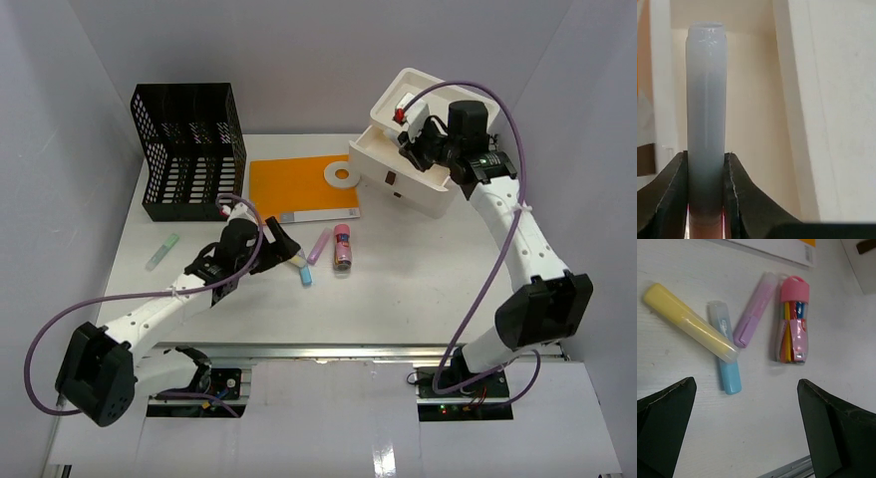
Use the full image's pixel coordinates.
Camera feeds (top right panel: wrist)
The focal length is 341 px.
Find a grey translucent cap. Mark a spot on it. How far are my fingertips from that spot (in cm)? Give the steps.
Where the fingertips would meet: at (706, 160), depth ≈ 14.9 cm
Grey translucent cap: at (706, 100), depth ≈ 11.4 cm
Ahead = object depth - fingertip depth = 11.4 - 14.9 = -3.5 cm
Right of the fingertips ≈ 0.1 cm
Down from the fingertips ≈ -2.4 cm
Total distance = √(ahead² + right² + down²) = √((-3.5)² + 0.1² + (-2.4)²) = 4.2 cm
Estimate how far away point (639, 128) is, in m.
0.424
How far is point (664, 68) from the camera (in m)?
0.212
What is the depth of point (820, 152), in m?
0.216
